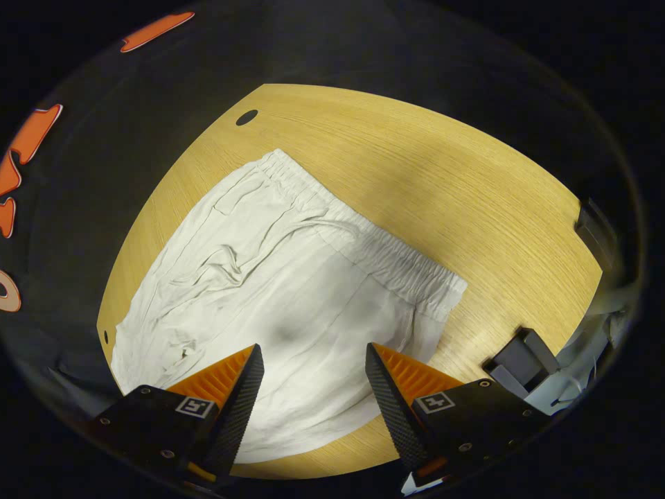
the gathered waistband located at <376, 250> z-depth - 18 cm.
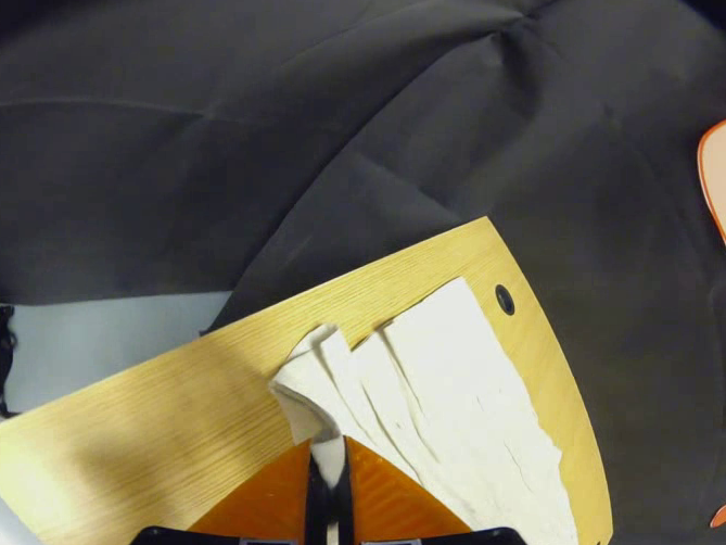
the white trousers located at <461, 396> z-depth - 33 cm.
